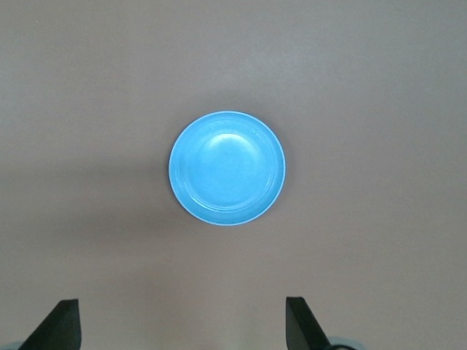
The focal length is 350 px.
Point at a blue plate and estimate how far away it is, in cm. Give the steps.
Location: (226, 159)
Endpoints: (169, 168), (284, 168)
Apparent size = 284 − 169 = 115 px
True size ≈ 19.5 cm
Distance from the camera = focal length × true size ÷ apparent size = 350 × 19.5 ÷ 115 = 59.3 cm
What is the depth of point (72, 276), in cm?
66.4
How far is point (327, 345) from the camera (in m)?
0.11
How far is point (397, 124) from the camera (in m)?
0.60
